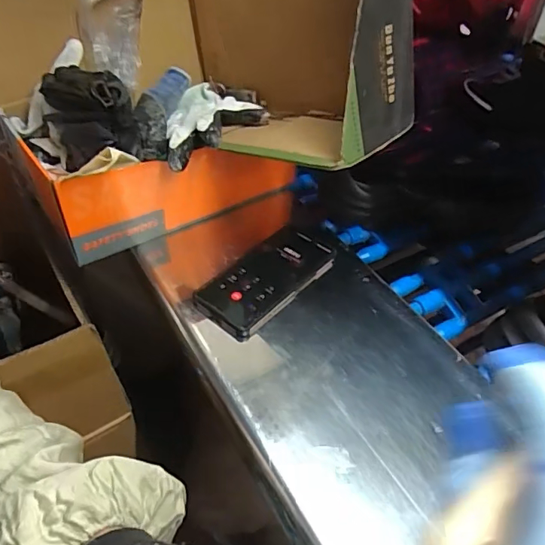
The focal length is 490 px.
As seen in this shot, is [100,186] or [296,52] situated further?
[296,52]

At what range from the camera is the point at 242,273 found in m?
0.552

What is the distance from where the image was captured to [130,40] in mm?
623

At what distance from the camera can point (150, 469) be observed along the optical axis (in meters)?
0.338

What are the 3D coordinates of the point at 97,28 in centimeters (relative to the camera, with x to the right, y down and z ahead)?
(-22.7, -31.7, 64.0)

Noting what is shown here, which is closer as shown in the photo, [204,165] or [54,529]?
[54,529]

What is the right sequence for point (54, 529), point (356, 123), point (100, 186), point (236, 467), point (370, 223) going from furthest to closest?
point (236, 467) → point (370, 223) → point (100, 186) → point (356, 123) → point (54, 529)

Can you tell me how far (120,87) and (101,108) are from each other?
3.3 centimetres

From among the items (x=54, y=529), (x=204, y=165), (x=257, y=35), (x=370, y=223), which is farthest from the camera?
(x=257, y=35)

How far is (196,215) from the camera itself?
619mm

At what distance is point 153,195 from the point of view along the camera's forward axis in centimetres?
56.4

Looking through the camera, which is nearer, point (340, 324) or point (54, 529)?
point (54, 529)

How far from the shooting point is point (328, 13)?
69.1 cm

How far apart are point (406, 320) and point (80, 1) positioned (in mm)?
570

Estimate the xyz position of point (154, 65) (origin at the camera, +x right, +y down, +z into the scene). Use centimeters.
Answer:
(-24.7, -43.3, 103.4)

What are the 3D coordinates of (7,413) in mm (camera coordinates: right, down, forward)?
(-194, 104, 355)

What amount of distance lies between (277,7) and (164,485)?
0.679 meters

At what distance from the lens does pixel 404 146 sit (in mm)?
894

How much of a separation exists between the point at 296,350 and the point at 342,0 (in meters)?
0.497

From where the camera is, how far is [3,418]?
0.351m

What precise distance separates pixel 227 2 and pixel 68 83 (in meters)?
0.323

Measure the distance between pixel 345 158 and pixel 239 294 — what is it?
18.6cm

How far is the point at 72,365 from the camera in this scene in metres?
0.580
